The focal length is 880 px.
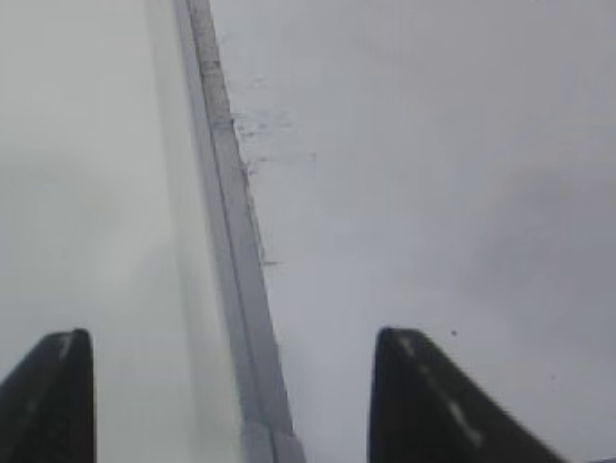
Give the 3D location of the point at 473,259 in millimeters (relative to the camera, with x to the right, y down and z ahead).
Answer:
(67, 11, 376)

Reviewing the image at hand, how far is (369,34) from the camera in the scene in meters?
0.445

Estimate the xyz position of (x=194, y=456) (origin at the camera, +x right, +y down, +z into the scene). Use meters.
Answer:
(-0.042, 0.083, 0.332)

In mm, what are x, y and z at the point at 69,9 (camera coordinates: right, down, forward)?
(-129, -120, 461)

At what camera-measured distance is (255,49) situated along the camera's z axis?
1.437 ft

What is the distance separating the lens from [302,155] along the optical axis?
40.3cm

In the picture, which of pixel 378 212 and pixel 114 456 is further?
pixel 378 212

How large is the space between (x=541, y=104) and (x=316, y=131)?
10.5 centimetres

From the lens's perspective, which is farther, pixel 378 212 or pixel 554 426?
pixel 378 212

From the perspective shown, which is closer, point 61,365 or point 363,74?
point 61,365

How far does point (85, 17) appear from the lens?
0.458 metres

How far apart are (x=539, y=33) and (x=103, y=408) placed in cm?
27.7

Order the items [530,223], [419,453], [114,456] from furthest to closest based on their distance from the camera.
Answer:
[530,223] → [114,456] → [419,453]

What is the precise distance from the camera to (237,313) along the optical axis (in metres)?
0.360

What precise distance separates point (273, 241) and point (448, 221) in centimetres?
7.5

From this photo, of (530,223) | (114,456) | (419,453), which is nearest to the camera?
(419,453)

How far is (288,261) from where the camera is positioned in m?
0.373

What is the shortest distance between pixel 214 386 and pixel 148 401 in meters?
0.026

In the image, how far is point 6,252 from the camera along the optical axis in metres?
0.378

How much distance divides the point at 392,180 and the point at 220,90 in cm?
9.6

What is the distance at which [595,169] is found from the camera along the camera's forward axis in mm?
403

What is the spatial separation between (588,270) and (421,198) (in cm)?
7.2

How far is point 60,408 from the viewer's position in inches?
3.82
